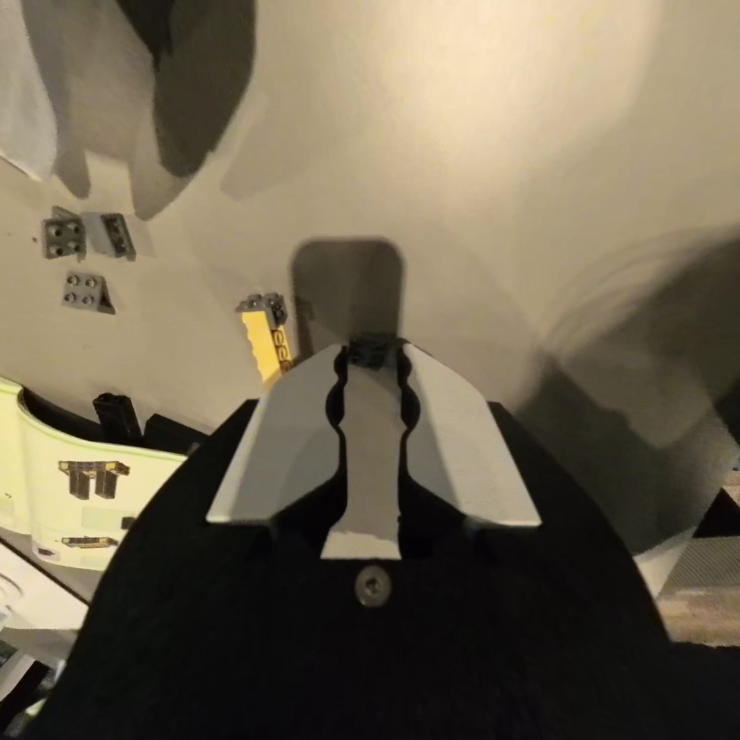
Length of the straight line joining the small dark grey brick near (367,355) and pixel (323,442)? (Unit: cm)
approx 7.0 centimetres
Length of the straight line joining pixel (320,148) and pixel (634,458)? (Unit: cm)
approx 21.9 centimetres
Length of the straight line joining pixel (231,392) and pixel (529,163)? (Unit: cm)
approx 17.0 centimetres
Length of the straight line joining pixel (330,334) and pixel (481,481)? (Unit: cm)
approx 10.0 centimetres
